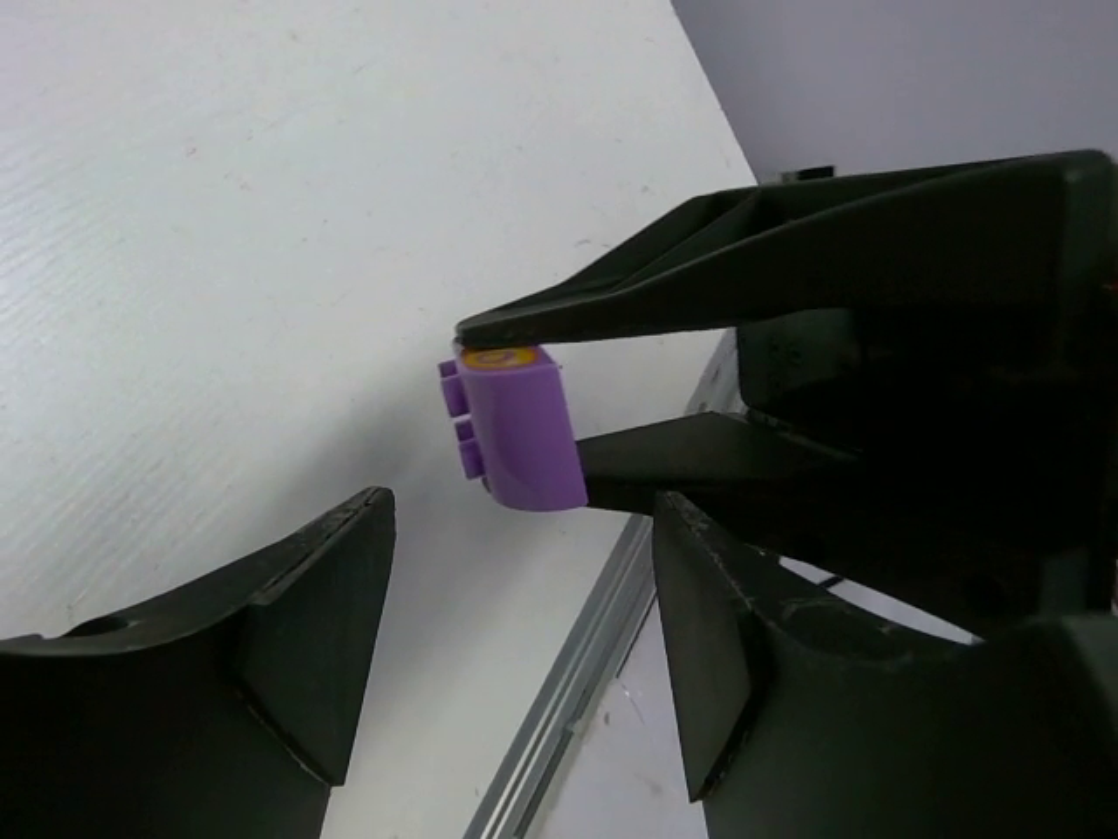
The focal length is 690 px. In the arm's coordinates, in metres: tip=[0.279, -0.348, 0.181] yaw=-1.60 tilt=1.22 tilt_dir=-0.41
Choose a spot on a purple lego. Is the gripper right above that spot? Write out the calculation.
Purple lego: at (517, 436)
Going straight down, the gripper lands at: (521, 503)
Offset right in the picture ≈ -0.007 m
Offset up in the picture ≈ 0.013 m
Picture right, in the arm's axes = (cos(yaw), sin(yaw)) = (cos(-1.60), sin(-1.60)) = (-0.029, -1.000)
Picture up, in the arm's axes = (-sin(yaw), cos(yaw)) = (1.000, -0.029)
Move = offset right × picture right + offset up × picture up = -0.007 × (-0.029, -1.000) + 0.013 × (1.000, -0.029) = (0.013, 0.007) m
New position = tip + move = (0.279, -0.348) + (0.013, 0.007) = (0.292, -0.341) m
Distance to move = √(0.013² + 0.007²) = 0.015 m
Lined up (within 0.02 m)? 0.015 < 0.02, so yes
